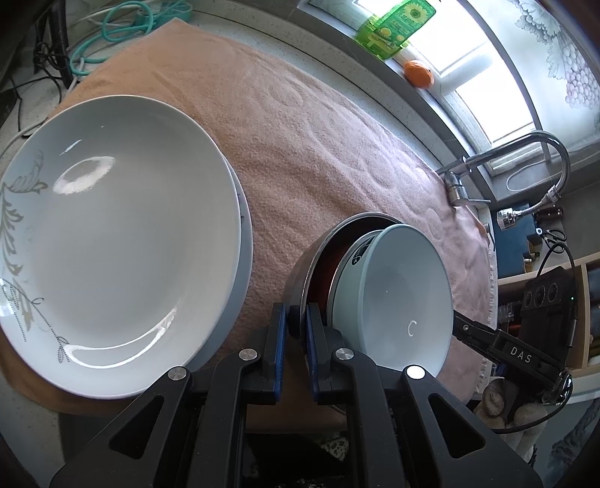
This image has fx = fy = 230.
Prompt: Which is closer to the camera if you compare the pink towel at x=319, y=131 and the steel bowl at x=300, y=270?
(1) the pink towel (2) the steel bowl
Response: (2)

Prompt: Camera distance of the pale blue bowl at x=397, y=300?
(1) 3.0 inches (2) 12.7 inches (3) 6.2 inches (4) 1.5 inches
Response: (3)

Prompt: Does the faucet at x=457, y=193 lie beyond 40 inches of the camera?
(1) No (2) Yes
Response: (1)

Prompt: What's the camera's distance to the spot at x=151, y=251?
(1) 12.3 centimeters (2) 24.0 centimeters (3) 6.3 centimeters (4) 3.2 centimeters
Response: (1)

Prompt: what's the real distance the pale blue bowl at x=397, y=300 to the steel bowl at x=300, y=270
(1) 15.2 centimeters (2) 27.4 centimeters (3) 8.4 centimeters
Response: (3)

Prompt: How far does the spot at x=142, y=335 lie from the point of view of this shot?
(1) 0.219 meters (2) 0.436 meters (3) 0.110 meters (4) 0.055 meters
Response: (3)

